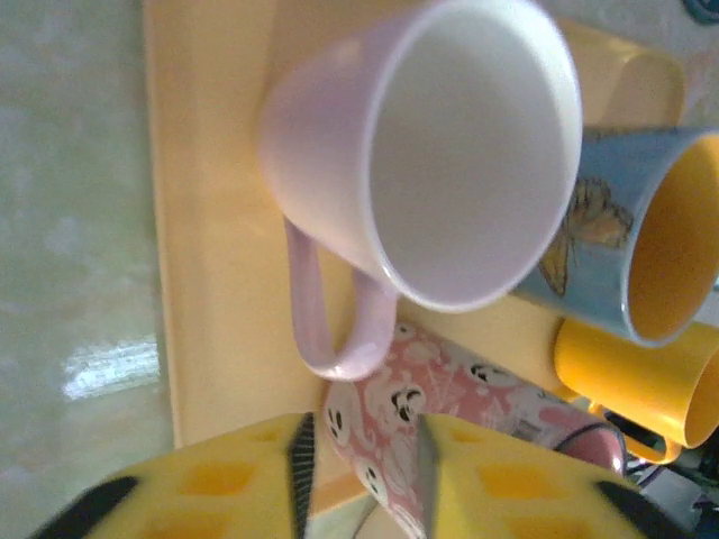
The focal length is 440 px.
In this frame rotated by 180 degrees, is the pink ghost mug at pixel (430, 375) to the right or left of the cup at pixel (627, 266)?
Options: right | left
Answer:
right
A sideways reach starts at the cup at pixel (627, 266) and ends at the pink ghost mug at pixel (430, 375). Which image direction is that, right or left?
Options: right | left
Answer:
left
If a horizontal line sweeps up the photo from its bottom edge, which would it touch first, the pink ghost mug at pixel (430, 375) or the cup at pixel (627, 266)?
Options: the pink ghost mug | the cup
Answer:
the pink ghost mug
